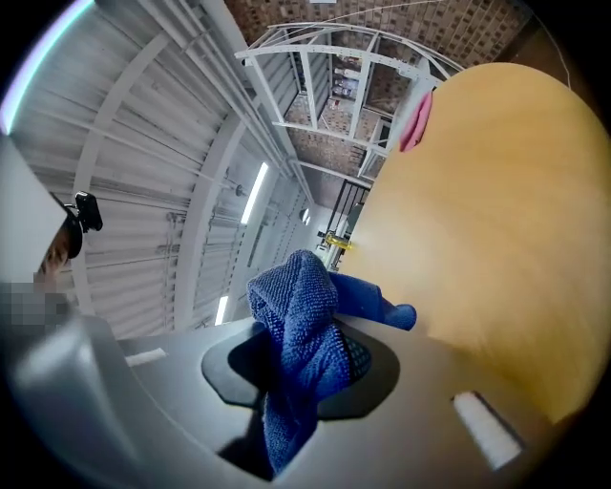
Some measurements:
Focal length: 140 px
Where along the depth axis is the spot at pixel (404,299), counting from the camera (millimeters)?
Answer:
208 mm
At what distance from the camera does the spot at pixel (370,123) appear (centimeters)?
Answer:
159.4 cm
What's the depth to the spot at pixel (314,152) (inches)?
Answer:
118.7 in
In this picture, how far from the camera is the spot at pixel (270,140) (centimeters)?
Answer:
252.5 cm
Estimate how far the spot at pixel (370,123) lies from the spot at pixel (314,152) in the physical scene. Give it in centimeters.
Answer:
163.2 cm
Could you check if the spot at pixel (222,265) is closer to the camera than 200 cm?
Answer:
no
